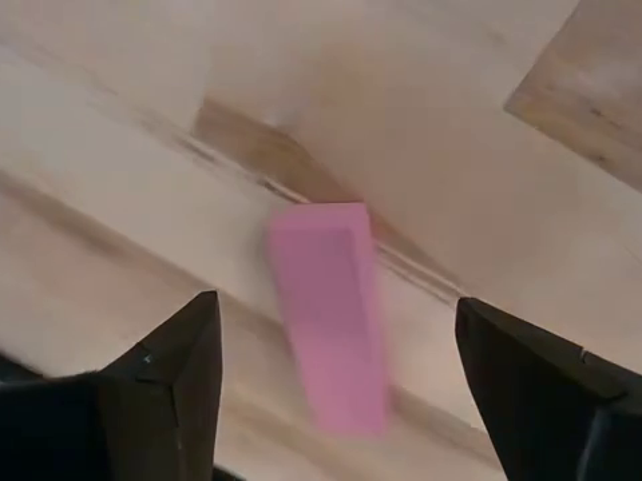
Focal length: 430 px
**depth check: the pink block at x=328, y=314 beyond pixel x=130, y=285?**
no

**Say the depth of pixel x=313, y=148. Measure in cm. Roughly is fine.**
roughly 11 cm

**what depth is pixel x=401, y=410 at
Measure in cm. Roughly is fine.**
roughly 15 cm

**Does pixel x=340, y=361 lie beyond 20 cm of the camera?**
no

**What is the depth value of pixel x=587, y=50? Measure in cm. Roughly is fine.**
roughly 8 cm

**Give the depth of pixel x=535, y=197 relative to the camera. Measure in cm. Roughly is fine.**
roughly 10 cm

